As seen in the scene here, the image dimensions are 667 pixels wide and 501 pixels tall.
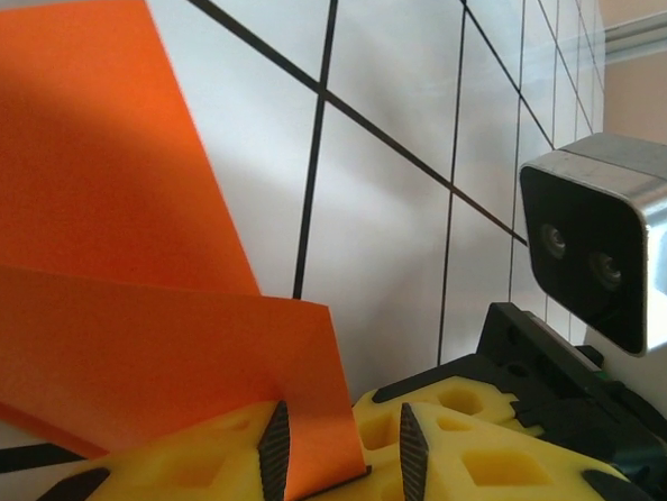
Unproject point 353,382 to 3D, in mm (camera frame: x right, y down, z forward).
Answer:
(7, 45, 151)

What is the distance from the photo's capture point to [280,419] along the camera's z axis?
86 mm

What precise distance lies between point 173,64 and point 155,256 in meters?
0.04

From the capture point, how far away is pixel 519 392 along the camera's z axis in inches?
4.89

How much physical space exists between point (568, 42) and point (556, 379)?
1.435ft

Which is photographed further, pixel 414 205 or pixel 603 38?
pixel 603 38

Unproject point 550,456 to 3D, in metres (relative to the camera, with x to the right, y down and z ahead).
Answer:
(0.033, 0.032, 0.067)

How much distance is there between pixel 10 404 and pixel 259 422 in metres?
0.04

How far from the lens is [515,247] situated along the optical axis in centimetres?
29.8

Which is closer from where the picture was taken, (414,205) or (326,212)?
(326,212)

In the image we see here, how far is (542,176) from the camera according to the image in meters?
0.11

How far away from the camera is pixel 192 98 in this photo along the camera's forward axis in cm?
10.4

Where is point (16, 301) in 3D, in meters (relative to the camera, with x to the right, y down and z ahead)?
(-0.048, 0.008, 0.067)

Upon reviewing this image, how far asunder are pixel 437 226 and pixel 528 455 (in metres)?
0.14

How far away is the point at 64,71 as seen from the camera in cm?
8.0

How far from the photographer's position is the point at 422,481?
2.87 inches

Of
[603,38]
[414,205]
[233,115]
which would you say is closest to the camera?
[233,115]

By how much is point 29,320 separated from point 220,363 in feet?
0.10

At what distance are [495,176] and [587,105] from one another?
365mm

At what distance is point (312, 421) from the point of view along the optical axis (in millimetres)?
94

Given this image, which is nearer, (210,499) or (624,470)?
(210,499)

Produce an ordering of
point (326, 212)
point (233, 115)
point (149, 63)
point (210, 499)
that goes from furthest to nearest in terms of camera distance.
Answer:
point (326, 212) > point (233, 115) > point (149, 63) > point (210, 499)

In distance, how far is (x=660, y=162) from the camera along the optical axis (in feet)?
0.31
